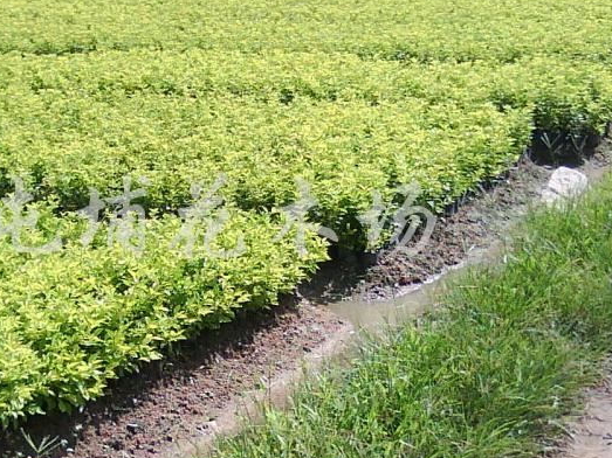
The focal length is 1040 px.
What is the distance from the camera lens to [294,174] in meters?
7.07

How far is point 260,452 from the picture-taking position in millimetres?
4213

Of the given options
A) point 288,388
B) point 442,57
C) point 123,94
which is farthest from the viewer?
point 442,57

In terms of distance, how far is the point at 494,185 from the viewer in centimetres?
843

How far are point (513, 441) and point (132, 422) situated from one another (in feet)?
5.57

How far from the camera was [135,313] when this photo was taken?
5033mm

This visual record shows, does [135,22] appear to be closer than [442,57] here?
No

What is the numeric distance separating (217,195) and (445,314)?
187 cm

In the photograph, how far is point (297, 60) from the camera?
11280 mm

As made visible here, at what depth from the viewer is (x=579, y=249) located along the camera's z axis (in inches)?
269

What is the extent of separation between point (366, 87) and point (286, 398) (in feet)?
17.8

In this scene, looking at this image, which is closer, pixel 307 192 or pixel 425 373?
pixel 425 373

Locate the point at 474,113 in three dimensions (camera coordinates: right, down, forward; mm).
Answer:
(1377, -944, 8849)

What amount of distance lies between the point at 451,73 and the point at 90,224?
17.3ft

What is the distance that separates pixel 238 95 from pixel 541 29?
15.0 ft

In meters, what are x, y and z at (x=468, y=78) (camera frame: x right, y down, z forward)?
(1.53, -1.42, 10.22)

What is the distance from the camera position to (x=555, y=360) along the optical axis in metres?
5.18

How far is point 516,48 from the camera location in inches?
467

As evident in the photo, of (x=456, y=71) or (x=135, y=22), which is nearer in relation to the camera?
(x=456, y=71)

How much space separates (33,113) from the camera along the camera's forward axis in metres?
8.76

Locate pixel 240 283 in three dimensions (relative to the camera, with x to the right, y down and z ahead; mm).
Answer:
(-352, 292, 5573)

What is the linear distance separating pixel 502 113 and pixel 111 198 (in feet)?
13.0

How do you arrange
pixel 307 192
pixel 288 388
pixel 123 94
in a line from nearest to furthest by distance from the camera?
1. pixel 288 388
2. pixel 307 192
3. pixel 123 94
